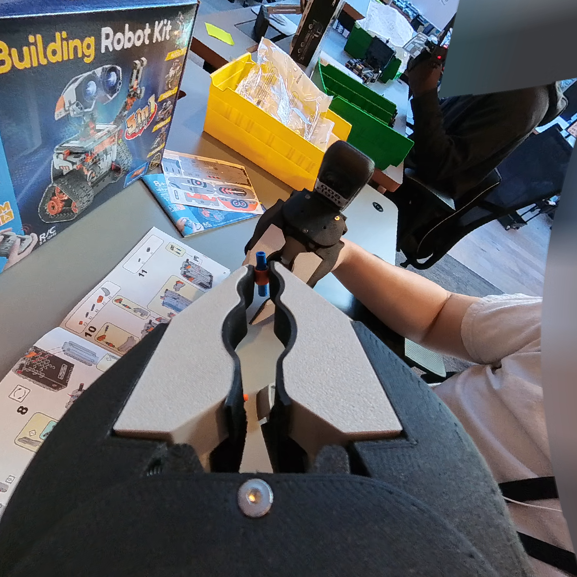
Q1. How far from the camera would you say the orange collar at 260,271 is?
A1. 14.0 cm

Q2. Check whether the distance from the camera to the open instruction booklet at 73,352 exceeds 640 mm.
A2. no

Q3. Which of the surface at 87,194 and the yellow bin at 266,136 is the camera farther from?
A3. the yellow bin at 266,136

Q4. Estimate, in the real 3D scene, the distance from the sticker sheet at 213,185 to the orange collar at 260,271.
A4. 42.9 cm

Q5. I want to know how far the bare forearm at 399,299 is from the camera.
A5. 46.8 cm

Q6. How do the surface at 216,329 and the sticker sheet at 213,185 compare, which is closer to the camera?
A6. the surface at 216,329

